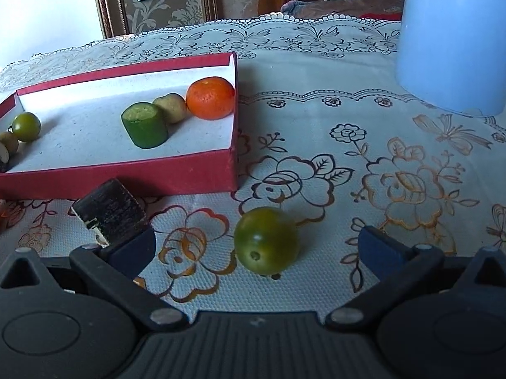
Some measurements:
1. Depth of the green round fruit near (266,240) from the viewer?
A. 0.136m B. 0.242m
A
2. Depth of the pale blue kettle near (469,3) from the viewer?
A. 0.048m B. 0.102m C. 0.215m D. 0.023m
C
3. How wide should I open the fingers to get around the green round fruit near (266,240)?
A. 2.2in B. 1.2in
B
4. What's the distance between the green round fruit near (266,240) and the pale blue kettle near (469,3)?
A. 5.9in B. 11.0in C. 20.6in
B
